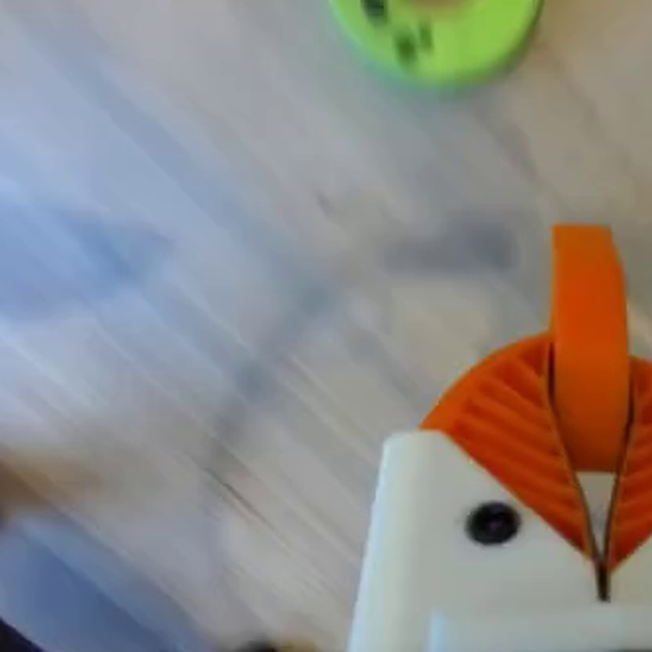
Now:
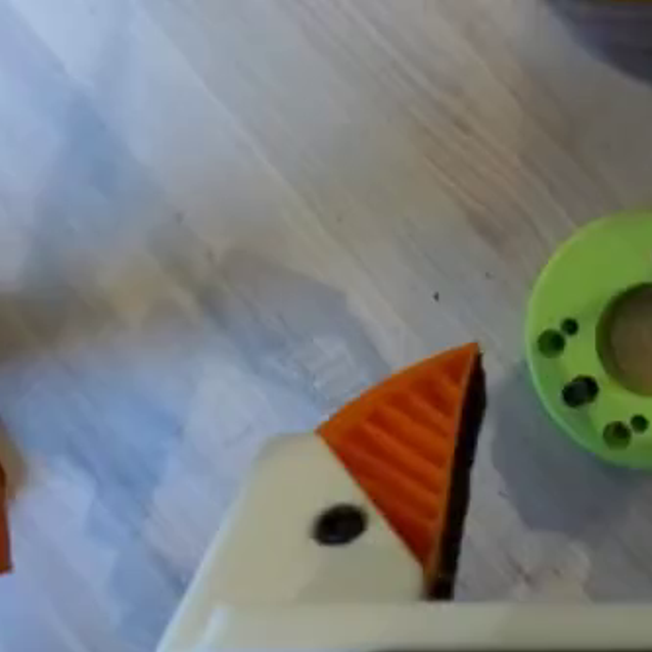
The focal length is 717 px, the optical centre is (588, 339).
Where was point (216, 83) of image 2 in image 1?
out of view
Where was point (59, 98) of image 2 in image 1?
out of view
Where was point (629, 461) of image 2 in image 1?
[421, 77]
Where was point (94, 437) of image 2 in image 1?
out of view
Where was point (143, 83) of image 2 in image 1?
out of view
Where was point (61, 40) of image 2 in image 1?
out of view
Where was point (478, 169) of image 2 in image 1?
out of view
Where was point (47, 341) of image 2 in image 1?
out of view
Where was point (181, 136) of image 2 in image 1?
out of view
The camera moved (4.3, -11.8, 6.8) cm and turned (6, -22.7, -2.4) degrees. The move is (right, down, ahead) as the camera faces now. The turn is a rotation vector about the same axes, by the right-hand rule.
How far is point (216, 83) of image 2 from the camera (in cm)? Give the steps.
In image 1: out of view, so can't triangulate
Estimated depth: about 28.8 cm
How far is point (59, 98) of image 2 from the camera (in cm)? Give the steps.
In image 1: out of view, so can't triangulate
Estimated depth: about 30.5 cm
